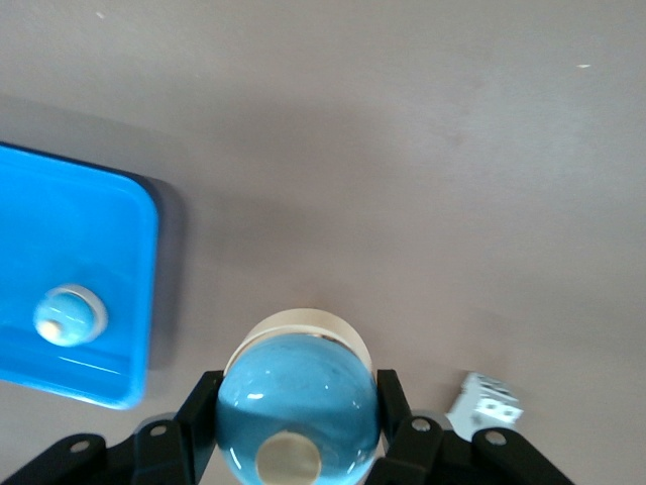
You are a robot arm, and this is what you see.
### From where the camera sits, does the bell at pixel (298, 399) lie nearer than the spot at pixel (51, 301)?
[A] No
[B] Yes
B

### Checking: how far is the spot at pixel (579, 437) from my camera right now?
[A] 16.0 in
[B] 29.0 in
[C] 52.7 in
A

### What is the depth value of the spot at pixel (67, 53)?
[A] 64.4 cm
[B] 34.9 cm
B

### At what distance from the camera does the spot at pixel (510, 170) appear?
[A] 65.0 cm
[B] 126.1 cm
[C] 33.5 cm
C

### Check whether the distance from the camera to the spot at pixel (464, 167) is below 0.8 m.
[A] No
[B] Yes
B

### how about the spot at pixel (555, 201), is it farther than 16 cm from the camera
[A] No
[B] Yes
B

